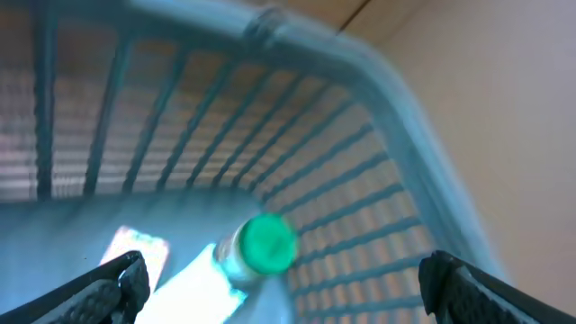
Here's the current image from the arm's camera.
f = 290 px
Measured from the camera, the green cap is 0.315 metres away.
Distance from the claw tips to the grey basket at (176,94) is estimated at 0.181 metres.
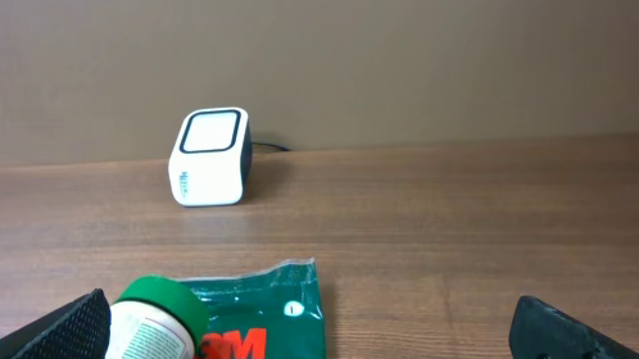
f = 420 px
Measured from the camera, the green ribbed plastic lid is 0.282 metres away.
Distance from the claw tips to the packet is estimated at 0.222 metres.
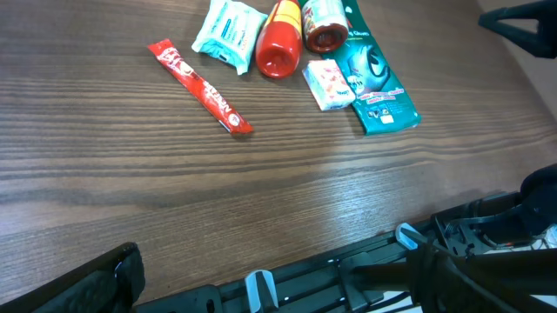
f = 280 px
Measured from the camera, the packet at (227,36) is 0.354 metres away.
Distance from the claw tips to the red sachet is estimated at 0.274 metres.
